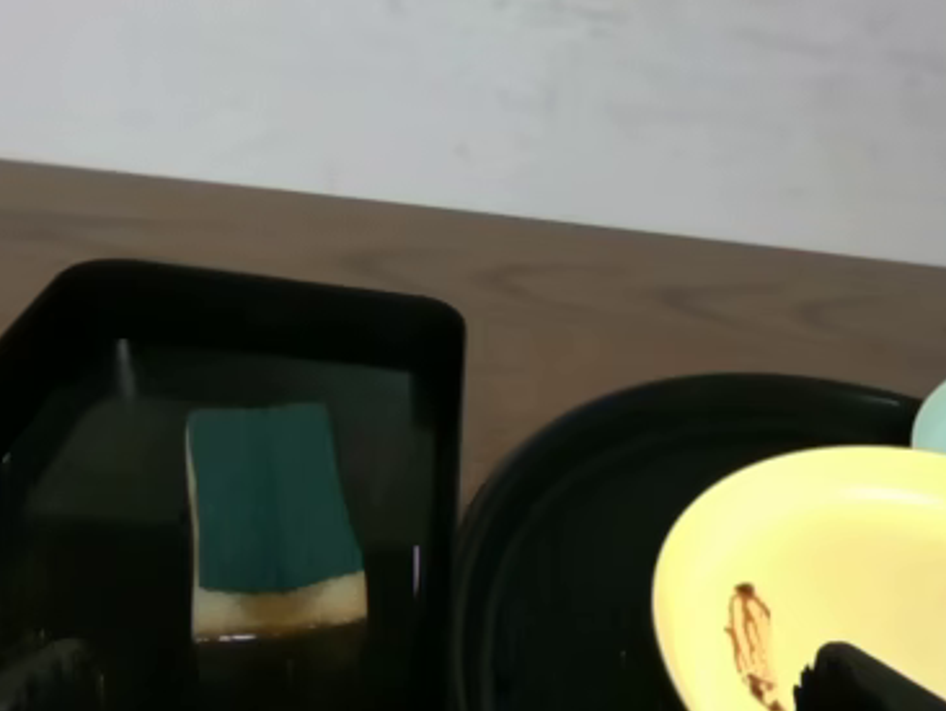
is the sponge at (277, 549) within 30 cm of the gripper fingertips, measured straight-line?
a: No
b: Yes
b
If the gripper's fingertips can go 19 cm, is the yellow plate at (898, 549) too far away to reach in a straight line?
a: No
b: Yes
b
